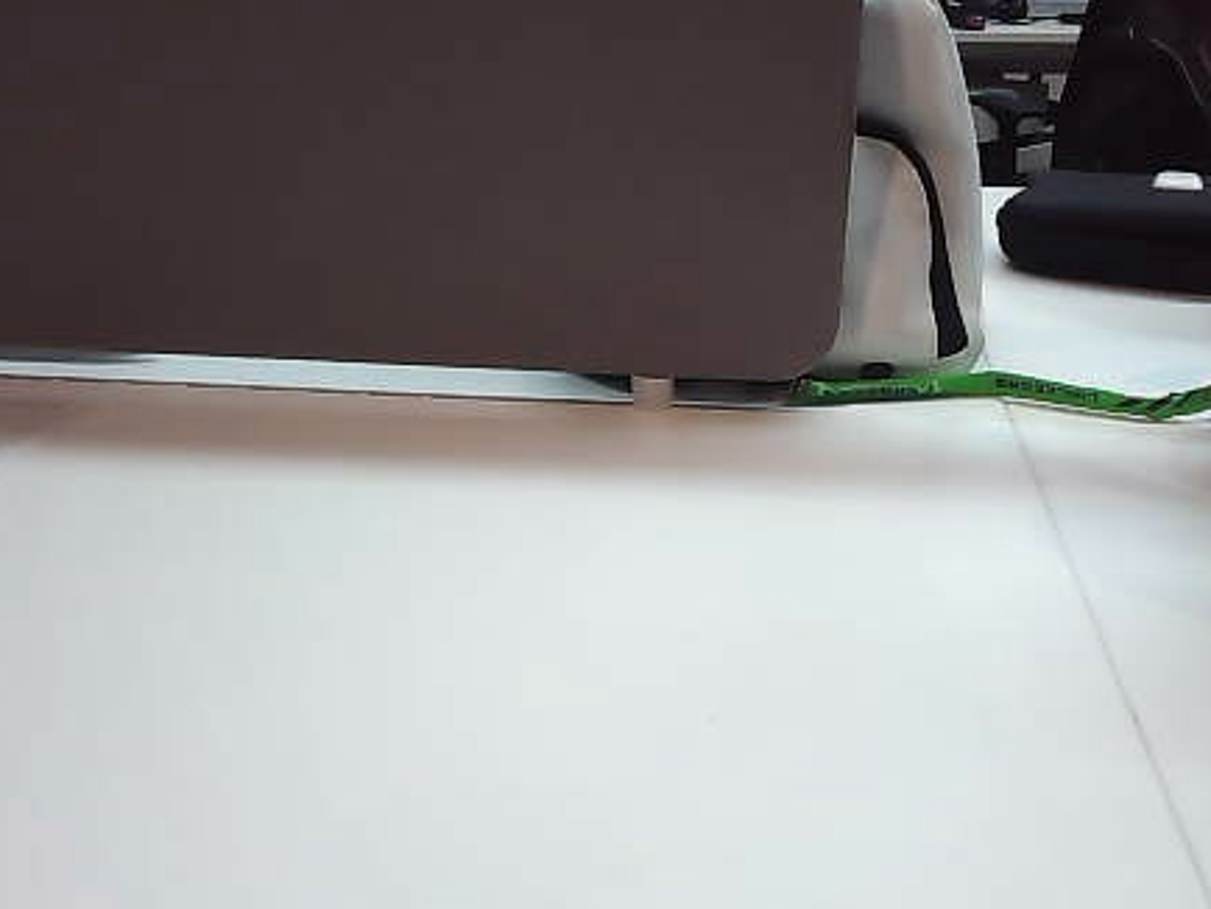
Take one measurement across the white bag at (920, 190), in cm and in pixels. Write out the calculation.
Actual size ≈ 19.5 cm
Edges: (894, 371), (945, 18)
Apparent size = √((945 − 894)² + (371 − 18)²) = 357 px
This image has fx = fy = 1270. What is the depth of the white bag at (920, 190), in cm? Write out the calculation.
Depth = focal length × actual size ÷ apparent size = 1270 × 19.5 ÷ 357 = 69.4 cm
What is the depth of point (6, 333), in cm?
71.8
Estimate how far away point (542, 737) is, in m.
0.421
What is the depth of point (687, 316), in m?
0.680
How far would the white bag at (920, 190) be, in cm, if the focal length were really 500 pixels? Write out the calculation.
Depth = focal length × actual size ÷ apparent size = 500 × 19.5 ÷ 357 = 27.3 cm
